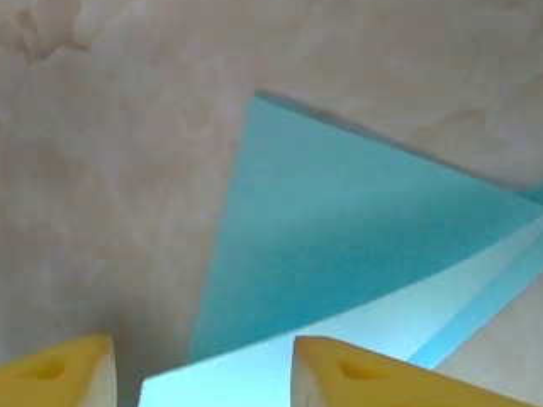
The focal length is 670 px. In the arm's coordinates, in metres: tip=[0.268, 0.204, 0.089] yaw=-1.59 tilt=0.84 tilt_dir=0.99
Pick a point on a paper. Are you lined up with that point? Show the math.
Paper: at (353, 231)
Going straight down, the gripper lands at: (428, 269)
Offset right in the image ≈ -0.022 m
Offset up in the image ≈ 0.005 m
Image right, in the arm's axes = (cos(yaw), sin(yaw)) = (cos(-1.59), sin(-1.59)) = (-0.019, -1.000)
Image up, in the arm's axes = (-sin(yaw), cos(yaw)) = (1.000, -0.019)
Move = offset right × image right + offset up × image up = -0.022 × (-0.019, -1.000) + 0.005 × (1.000, -0.019) = (0.005, 0.022) m
Target = tip + move = (0.268, 0.204) + (0.005, 0.022) = (0.273, 0.226) m
Length of the move = √(0.005² + 0.022²) = 0.023 m
Lined up (within 0.02 m)? 0.023 ≥ 0.02, so no
